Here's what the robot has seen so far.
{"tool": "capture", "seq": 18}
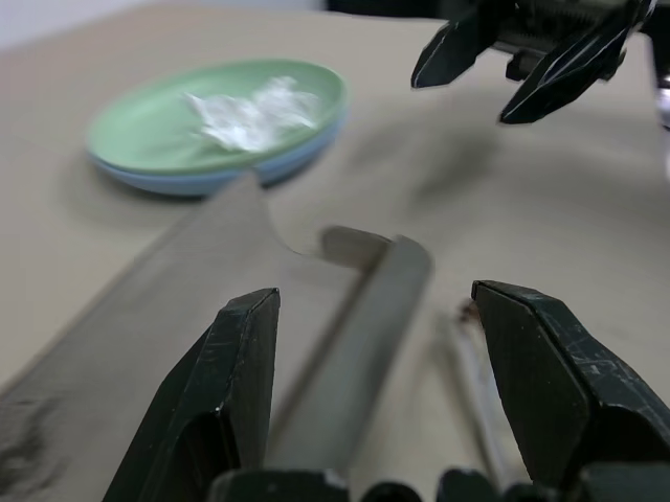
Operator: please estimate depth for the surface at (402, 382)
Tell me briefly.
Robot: 166 mm, roughly.
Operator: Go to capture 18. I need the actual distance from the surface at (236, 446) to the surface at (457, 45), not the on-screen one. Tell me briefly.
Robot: It's about 217 mm.
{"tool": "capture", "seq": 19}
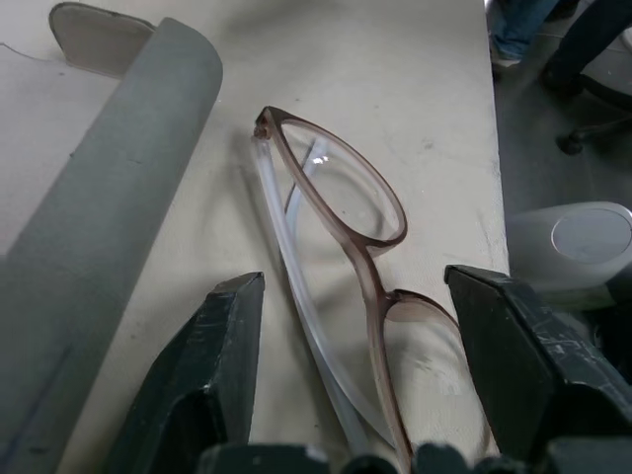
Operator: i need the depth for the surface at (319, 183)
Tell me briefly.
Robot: Roughly 137 mm from the viewpoint.
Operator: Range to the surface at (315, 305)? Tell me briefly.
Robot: Somewhere near 114 mm.
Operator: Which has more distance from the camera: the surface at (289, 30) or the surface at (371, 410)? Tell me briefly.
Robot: The surface at (289, 30) lies farther out.
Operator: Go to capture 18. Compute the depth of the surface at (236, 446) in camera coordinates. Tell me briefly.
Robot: Around 63 mm.
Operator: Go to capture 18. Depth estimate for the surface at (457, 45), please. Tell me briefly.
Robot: About 212 mm.
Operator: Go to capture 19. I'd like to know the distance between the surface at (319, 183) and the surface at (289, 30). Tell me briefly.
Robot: Somewhere around 90 mm.
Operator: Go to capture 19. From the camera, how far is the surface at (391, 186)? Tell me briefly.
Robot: I'd estimate 147 mm.
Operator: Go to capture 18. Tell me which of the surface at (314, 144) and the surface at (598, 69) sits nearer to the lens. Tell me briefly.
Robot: The surface at (598, 69) is closest.
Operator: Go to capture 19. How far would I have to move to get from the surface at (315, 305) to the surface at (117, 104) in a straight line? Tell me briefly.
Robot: approx 75 mm
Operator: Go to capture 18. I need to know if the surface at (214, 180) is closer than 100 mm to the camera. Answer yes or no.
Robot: No
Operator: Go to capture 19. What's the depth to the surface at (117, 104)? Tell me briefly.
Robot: 98 mm.
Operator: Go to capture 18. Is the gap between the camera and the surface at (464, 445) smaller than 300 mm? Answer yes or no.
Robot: Yes
